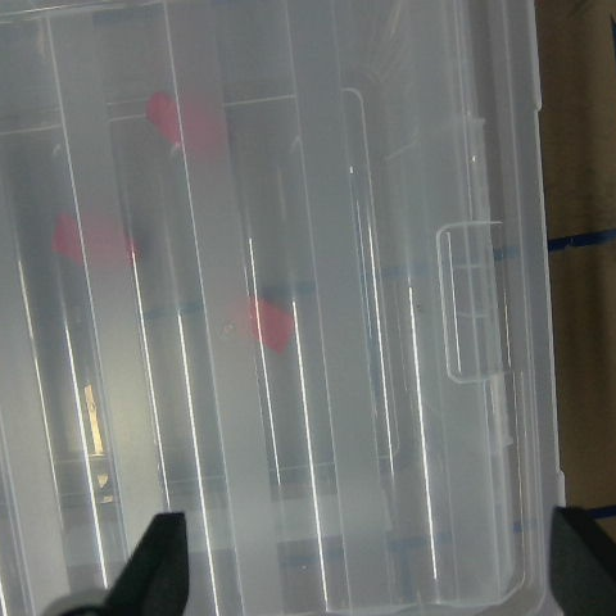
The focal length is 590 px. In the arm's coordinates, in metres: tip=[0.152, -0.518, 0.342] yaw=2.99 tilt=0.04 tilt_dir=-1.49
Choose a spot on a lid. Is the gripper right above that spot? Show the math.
Lid: at (131, 217)
Where the gripper would land: (340, 353)
Gap right in the image ≈ -0.130 m
Gap up in the image ≈ 0.105 m
Image right, in the arm's axes = (cos(yaw), sin(yaw)) = (cos(2.99), sin(2.99)) = (-0.989, 0.151)
Image up, in the arm's axes = (-sin(yaw), cos(yaw)) = (-0.151, -0.989)
Move = gap right × image right + gap up × image up = -0.130 × (-0.989, 0.151) + 0.105 × (-0.151, -0.989) = (0.113, -0.123) m
Target = tip + move = (0.152, -0.518) + (0.113, -0.123) = (0.265, -0.641) m
Length of the move = √(0.113² + (-0.123)²) = 0.167 m
Lined up (within 0.02 m)? 0.167 ≥ 0.02, so no
